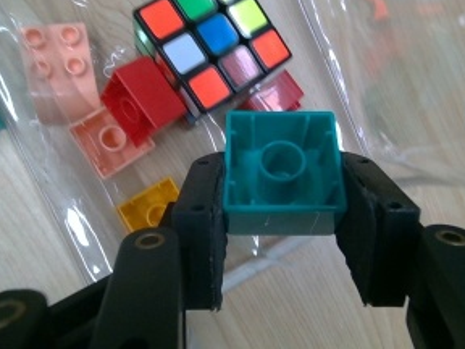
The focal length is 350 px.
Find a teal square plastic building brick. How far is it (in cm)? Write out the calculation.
Location: (283, 191)
Edge pixels: (284, 113), (284, 233)
Span in pixels = 233 − 113 = 120 px
Real span ≈ 3.3 cm
Depth = focal length × real span / span in pixels = 350 × 3.3 / 120 = 9.6 cm
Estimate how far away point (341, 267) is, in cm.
24.0
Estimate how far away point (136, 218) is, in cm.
18.5
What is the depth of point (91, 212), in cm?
19.6
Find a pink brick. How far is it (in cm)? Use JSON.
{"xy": [55, 49], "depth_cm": 17.6}
